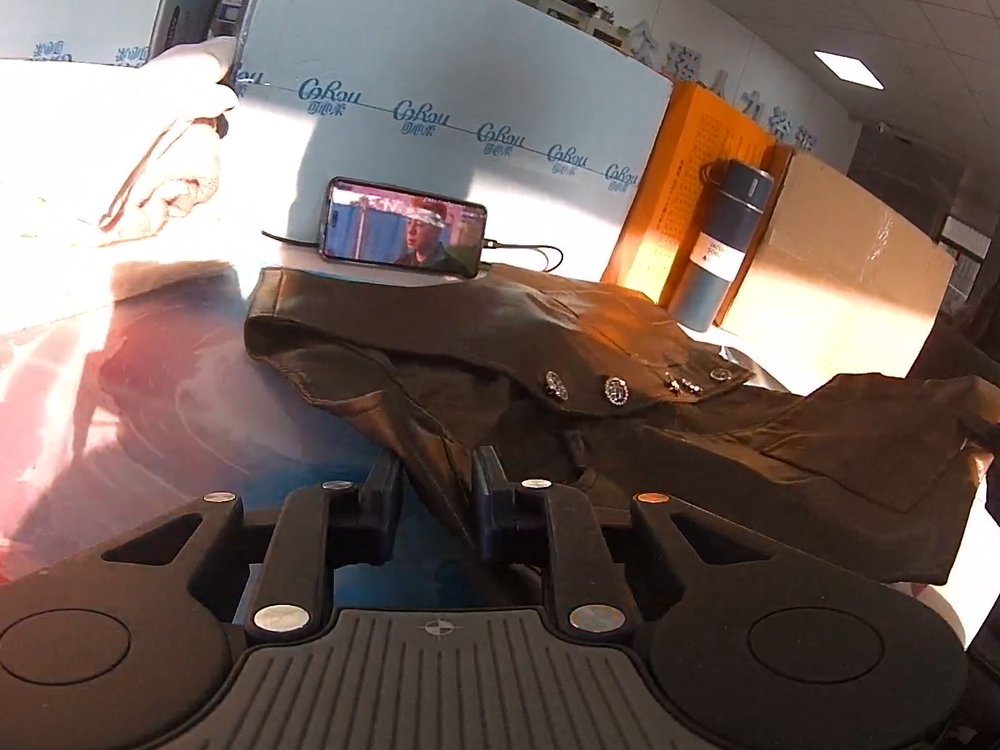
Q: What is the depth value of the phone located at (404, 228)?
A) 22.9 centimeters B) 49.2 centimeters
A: B) 49.2 centimeters
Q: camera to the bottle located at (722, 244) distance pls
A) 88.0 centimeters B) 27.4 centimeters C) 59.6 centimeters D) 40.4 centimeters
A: C) 59.6 centimeters
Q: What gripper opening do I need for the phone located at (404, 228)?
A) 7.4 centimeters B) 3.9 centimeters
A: A) 7.4 centimeters
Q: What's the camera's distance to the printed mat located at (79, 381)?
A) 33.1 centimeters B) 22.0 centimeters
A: B) 22.0 centimeters
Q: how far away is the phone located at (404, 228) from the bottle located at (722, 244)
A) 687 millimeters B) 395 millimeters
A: B) 395 millimeters
